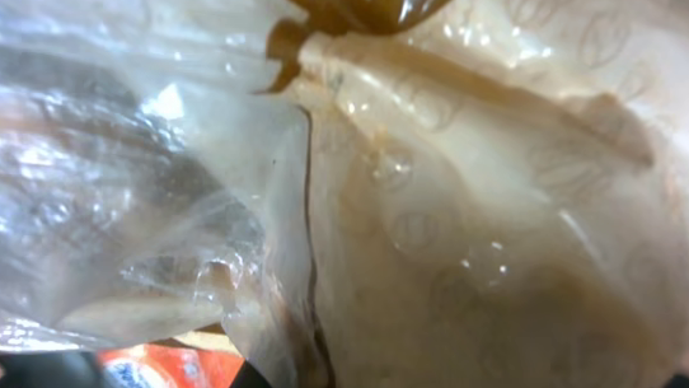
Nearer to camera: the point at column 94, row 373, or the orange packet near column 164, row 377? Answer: the orange packet near column 164, row 377
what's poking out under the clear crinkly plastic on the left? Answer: a reddish-orange thing with some white and blue on it is under the clear plastic.
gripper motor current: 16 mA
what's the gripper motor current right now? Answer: 16 mA
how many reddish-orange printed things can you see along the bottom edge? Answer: there's just one, near the bottom left.
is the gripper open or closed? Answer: can't tell from this view
